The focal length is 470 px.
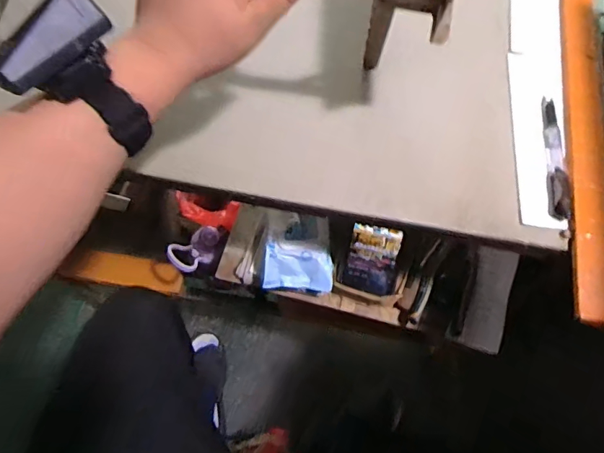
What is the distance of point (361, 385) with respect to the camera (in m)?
0.994

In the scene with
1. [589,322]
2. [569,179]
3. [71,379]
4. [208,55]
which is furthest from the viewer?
[71,379]

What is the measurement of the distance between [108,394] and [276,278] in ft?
1.040

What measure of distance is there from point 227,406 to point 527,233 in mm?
852

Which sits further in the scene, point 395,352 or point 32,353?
point 395,352

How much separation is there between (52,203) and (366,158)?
29.5cm

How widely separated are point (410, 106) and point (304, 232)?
0.675ft

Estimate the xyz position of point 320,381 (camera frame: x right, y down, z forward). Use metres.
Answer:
(0.042, 0.344, 1.031)

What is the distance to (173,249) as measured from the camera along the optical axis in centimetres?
71.8

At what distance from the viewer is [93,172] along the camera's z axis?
300 millimetres

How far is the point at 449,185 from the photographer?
0.453m

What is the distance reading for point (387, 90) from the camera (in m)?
0.484

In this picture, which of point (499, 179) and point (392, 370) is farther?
point (392, 370)

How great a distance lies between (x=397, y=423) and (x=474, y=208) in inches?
25.37

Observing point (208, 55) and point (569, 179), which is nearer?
point (208, 55)

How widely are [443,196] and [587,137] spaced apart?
15.2cm

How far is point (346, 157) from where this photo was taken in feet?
1.578

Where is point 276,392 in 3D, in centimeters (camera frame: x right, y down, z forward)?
(-5.8, 37.6, 105.8)

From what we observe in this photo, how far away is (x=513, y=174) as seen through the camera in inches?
17.60

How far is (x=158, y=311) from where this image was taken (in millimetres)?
720

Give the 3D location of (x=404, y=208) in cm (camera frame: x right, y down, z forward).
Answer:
(10.1, -1.7, 45.4)

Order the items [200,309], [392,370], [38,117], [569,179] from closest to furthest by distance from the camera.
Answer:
1. [38,117]
2. [569,179]
3. [392,370]
4. [200,309]

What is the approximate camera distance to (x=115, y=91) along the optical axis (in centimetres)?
29.6
